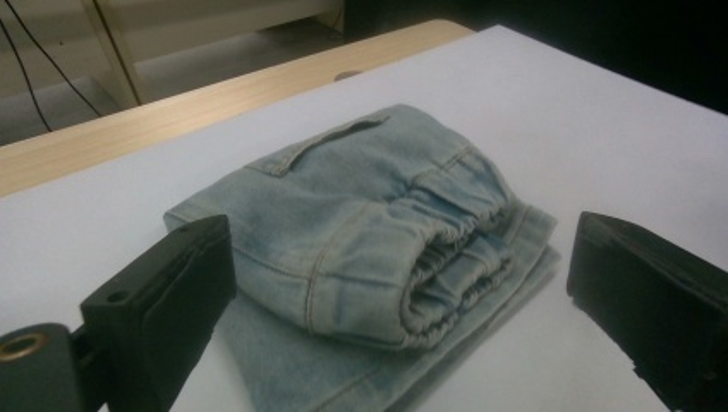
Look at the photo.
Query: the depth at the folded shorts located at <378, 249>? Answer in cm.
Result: 16.2 cm
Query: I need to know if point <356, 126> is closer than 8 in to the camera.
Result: no
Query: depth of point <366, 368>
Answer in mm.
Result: 165 mm
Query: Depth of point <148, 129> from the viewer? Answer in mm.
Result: 347 mm
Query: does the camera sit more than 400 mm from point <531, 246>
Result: no
